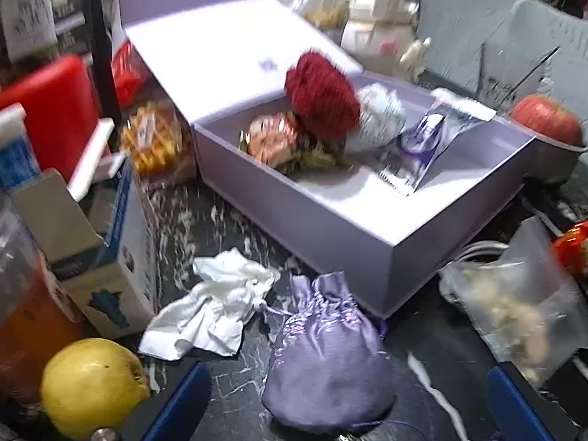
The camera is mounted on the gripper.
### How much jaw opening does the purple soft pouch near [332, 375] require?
~5.7 cm

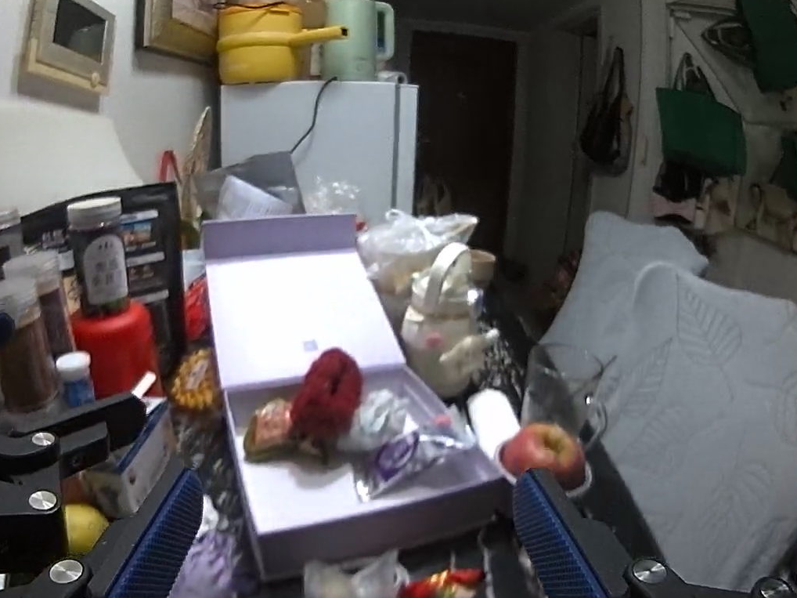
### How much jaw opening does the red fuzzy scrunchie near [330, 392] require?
~6.1 cm

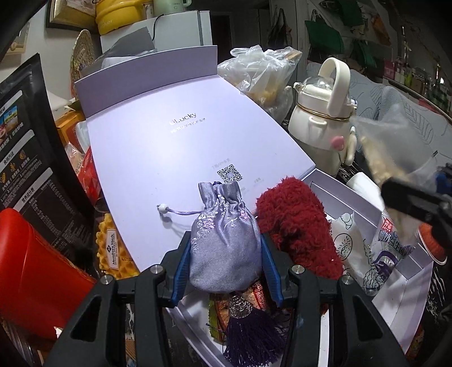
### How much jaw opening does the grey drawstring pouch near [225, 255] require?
~4.4 cm

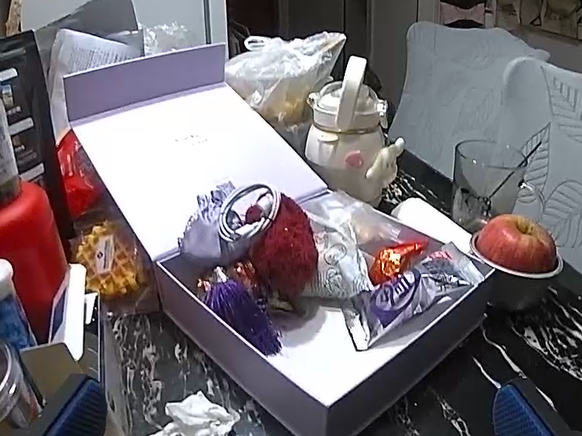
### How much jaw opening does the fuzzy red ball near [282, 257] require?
~5.4 cm

